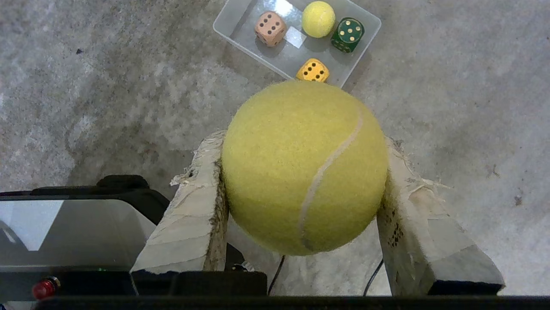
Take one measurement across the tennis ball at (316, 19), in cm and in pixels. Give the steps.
Real span ~ 6.4 cm
Endpoints: (302, 19), (335, 19)
Apparent span = 335 - 302 = 33 px
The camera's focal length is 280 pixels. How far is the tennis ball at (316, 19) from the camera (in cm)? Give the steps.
Depth = focal length * real span / apparent span = 280 * 6.4 / 33 = 54.3 cm
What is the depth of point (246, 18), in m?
0.585
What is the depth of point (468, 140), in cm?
59.1
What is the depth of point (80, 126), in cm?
61.5
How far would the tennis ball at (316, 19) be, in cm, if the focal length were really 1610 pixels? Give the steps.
Depth = focal length * real span / apparent span = 1610 * 6.4 / 33 = 312.2 cm
